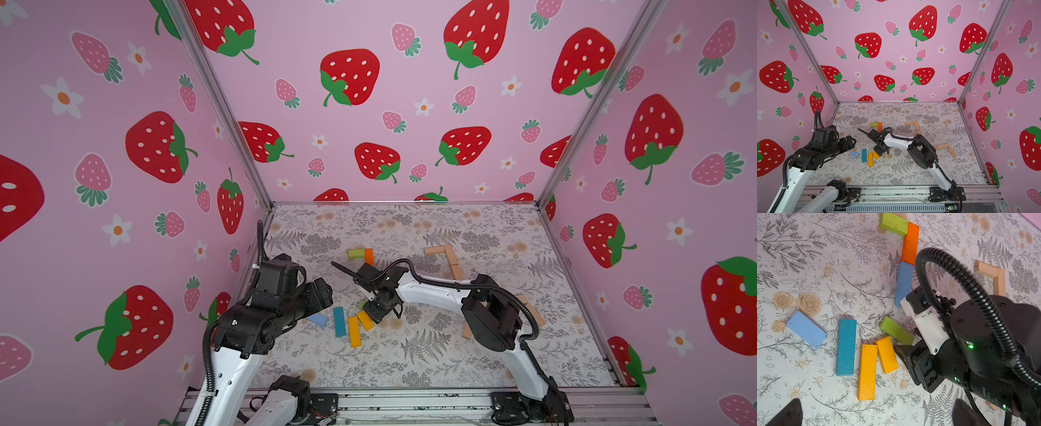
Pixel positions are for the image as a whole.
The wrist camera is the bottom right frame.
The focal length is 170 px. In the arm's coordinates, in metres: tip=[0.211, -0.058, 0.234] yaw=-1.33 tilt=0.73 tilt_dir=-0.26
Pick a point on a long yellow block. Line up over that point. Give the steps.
Long yellow block: at (867, 371)
Where the gripper would land: (827, 358)
Error right in the image ≈ 0.067 m
Error up in the image ≈ -0.024 m
Image right, in the arm's axes = (cos(yaw), sin(yaw)) = (cos(-1.33), sin(-1.33)) = (0.238, -0.971)
Image up, in the arm's axes = (-sin(yaw), cos(yaw)) = (0.971, 0.238)
Move = error right × image right + error up × image up = 0.067 × (0.238, -0.971) + (-0.024) × (0.971, 0.238) = (-0.007, -0.071) m
Goal = tip + move = (0.211, -0.058) + (-0.007, -0.071) = (0.204, -0.129) m
Length of the move = √((-0.007)² + (-0.071)²) = 0.071 m
Lined up to begin with (within 0.02 m)? 0.071 ≥ 0.02, so no
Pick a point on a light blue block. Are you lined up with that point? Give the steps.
Light blue block: at (903, 282)
Where the gripper would land: (827, 358)
Error right in the image ≈ 0.143 m
Error up in the image ≈ 0.136 m
Image right, in the arm's axes = (cos(yaw), sin(yaw)) = (cos(-1.33), sin(-1.33)) = (0.238, -0.971)
Image up, in the arm's axes = (-sin(yaw), cos(yaw)) = (0.971, 0.238)
Move = error right × image right + error up × image up = 0.143 × (0.238, -0.971) + 0.136 × (0.971, 0.238) = (0.166, -0.106) m
Goal = tip + move = (0.211, -0.058) + (0.166, -0.106) = (0.377, -0.164) m
Length of the move = √(0.166² + (-0.106)²) = 0.197 m
Lined up (within 0.02 m)? 0.197 ≥ 0.02, so no
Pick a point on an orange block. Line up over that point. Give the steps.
Orange block: at (910, 243)
Where the gripper would land: (827, 358)
Error right in the image ≈ 0.161 m
Error up in the image ≈ 0.219 m
Image right, in the arm's axes = (cos(yaw), sin(yaw)) = (cos(-1.33), sin(-1.33)) = (0.238, -0.971)
Image up, in the arm's axes = (-sin(yaw), cos(yaw)) = (0.971, 0.238)
Move = error right × image right + error up × image up = 0.161 × (0.238, -0.971) + 0.219 × (0.971, 0.238) = (0.251, -0.104) m
Goal = tip + move = (0.211, -0.058) + (0.251, -0.104) = (0.462, -0.162) m
Length of the move = √(0.251² + (-0.104)²) = 0.272 m
Lined up to begin with (within 0.02 m)? 0.272 ≥ 0.02, so no
